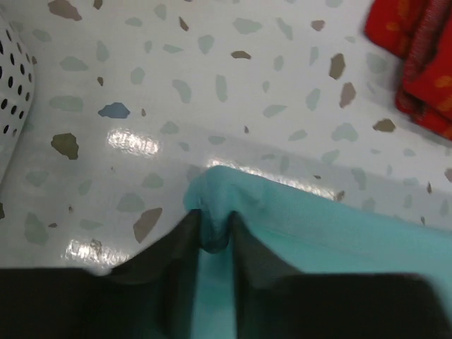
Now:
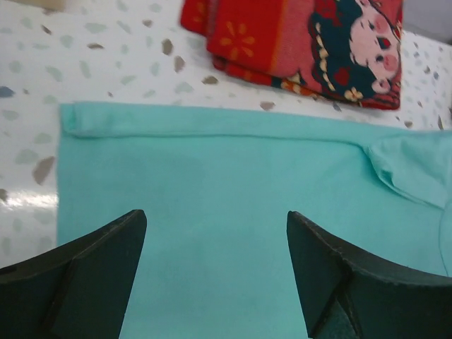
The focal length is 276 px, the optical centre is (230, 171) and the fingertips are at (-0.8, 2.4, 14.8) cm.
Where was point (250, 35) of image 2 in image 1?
out of view
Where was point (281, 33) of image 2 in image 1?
out of view
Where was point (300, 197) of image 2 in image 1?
out of view
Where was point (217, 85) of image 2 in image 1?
[392, 134]
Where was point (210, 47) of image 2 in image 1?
[414, 85]
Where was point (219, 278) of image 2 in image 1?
out of view
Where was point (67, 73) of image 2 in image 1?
[197, 92]
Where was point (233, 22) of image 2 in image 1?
out of view
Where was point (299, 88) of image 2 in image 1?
out of view
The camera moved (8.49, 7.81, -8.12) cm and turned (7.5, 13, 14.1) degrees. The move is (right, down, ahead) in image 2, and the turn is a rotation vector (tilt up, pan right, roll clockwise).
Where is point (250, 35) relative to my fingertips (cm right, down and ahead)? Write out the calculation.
In image 1: out of view, so can't triangulate
Depth ≈ 30.1 cm
Right of the camera ≈ 2.2 cm
Down from the camera ≈ -15.0 cm
From the fingertips = (right, down, depth) - fingertips = (2.2, -15.0, 30.1) - (-0.8, 2.4, 14.8) = (3.0, -17.4, 15.3) cm
Would the fingertips close on that exact spot? no
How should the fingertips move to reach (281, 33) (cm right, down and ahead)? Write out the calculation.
In image 1: out of view, so can't triangulate
Depth ≈ 31.4 cm
Right of the camera ≈ 5.8 cm
Down from the camera ≈ -15.9 cm
From the fingertips = (right, down, depth) - fingertips = (5.8, -15.9, 31.4) - (-0.8, 2.4, 14.8) = (6.6, -18.3, 16.6) cm
Would the fingertips close on that exact spot? no
